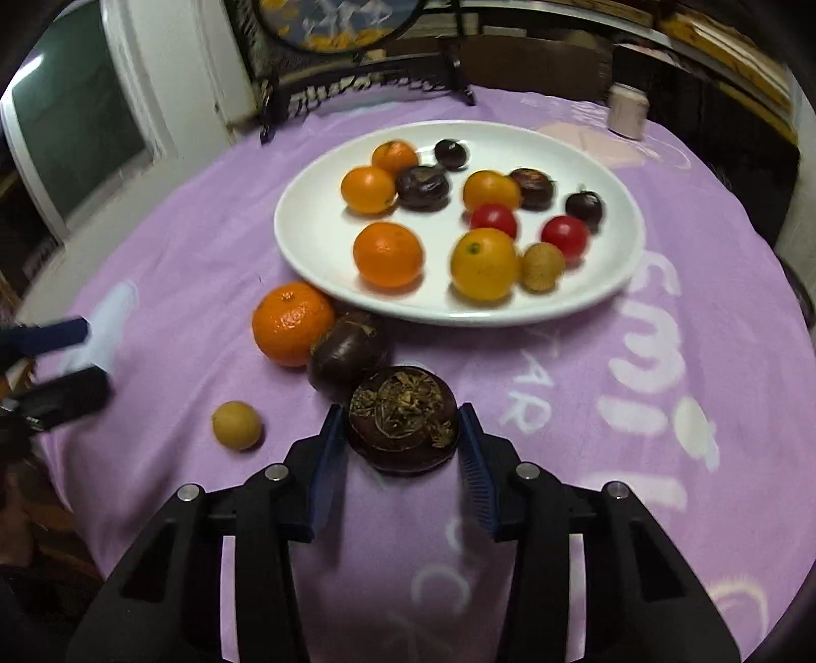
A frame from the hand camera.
- Hey, how wide's the dark fruit @ (403, 417)?
- approx. 3.9 cm
- Is it the plate or the red tomato @ (491, 215) that's farther from the camera?
- the plate
